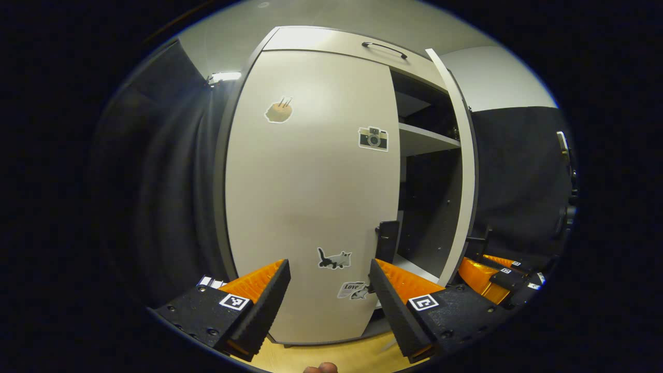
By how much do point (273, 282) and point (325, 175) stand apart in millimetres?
158

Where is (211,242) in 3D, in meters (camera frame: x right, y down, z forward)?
(-0.498, 0.250, 0.513)

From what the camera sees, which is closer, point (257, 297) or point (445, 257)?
point (257, 297)

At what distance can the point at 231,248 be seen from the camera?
0.19 metres

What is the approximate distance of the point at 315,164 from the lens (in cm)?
21.4

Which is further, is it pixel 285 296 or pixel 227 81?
pixel 227 81

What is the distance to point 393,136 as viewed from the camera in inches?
9.25

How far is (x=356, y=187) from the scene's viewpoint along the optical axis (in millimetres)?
227

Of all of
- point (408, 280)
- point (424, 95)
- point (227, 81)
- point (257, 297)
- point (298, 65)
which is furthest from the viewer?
point (227, 81)

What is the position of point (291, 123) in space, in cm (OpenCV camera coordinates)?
(-5.6, -10.1, 20.3)

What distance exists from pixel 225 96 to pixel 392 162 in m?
0.77

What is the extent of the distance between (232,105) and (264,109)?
5.1cm

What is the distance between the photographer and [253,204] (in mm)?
197

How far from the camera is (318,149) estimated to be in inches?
8.42

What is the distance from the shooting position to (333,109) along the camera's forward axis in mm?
216

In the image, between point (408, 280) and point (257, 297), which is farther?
point (408, 280)

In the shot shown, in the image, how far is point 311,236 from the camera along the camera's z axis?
8.57 inches

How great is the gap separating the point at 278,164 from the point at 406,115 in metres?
0.50

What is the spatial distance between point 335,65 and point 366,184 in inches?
9.55

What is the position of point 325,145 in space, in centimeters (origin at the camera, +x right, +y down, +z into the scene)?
(-0.9, -6.7, 21.6)

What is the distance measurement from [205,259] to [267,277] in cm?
67.2

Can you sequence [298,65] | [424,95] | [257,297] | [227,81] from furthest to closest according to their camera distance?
1. [227,81]
2. [424,95]
3. [298,65]
4. [257,297]

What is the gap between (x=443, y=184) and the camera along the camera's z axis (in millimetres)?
387
